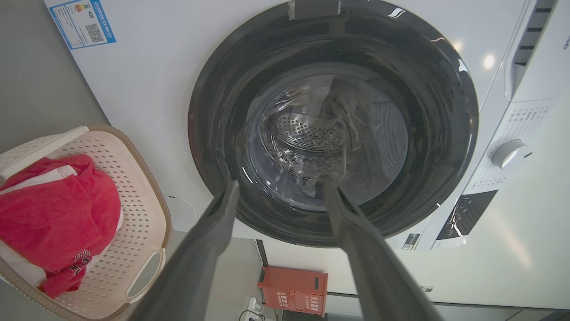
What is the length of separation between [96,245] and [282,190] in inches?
15.13

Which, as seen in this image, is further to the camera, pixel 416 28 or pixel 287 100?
pixel 287 100

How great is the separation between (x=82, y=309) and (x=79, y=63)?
45.6cm

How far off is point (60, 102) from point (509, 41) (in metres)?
0.754

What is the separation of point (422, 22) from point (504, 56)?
134mm

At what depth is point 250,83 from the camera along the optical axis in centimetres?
36.0

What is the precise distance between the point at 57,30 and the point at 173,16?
27.7 cm

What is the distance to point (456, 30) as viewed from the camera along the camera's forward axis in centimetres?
27.8

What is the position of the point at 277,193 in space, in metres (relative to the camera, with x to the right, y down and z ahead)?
(-0.014, 0.092, 0.500)

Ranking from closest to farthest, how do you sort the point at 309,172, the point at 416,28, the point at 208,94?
1. the point at 416,28
2. the point at 208,94
3. the point at 309,172

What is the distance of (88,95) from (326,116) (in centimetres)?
51.4

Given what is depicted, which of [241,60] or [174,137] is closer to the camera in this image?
[241,60]

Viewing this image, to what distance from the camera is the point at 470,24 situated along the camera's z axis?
0.892 feet

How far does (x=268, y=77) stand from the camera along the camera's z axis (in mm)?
357

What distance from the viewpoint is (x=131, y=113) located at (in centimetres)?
46.7

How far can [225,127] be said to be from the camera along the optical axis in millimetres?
411

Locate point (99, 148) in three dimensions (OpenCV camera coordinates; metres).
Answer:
(-0.342, -0.009, 0.398)

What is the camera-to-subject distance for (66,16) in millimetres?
374

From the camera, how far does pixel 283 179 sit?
511 millimetres

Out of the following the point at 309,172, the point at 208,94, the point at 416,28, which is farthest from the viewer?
the point at 309,172

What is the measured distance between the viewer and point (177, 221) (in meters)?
0.668

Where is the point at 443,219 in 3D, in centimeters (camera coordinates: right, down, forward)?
(35.5, 14.7, 47.5)
